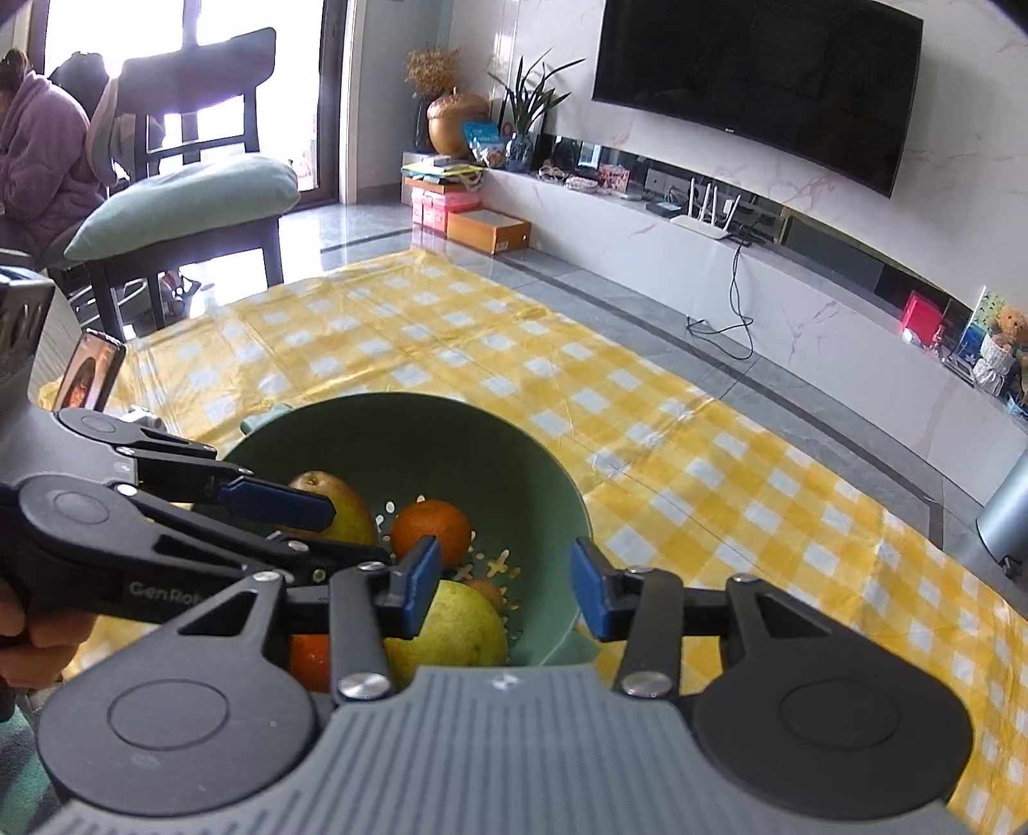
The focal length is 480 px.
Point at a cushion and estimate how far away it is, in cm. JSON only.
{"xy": [194, 198], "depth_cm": 63.6}
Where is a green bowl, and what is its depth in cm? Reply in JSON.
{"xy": [398, 448], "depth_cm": 29.3}
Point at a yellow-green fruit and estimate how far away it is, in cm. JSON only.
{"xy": [462, 633], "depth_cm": 19.2}
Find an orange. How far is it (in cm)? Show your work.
Location: (430, 517)
Opposite edges: (393, 523), (470, 541)
Size in the image = √((470 − 393)² + (541 − 523)²) = 79 px
Actual size ≈ 4.5 cm
Depth = focal length × actual size ÷ size in the image = 480 × 4.5 ÷ 79 = 27.3 cm
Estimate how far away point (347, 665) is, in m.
0.06
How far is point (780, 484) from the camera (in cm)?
37.5
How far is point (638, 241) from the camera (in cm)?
159.2
